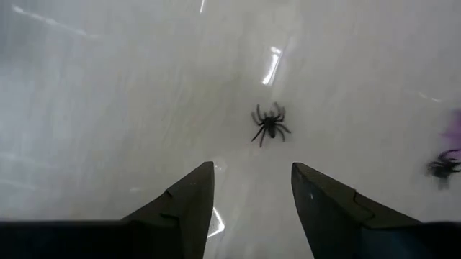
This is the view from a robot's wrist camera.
1. What's the horizontal offset of the spider at column 269, row 124 from the tool tip in this view (cm)? Tell me briefly.
1.7 cm right or so.
2. In gripper-forward terms, how far away is the spider at column 269, row 124 from the tips (cm)? Tell me briefly.
7.2 cm from the fingertips.
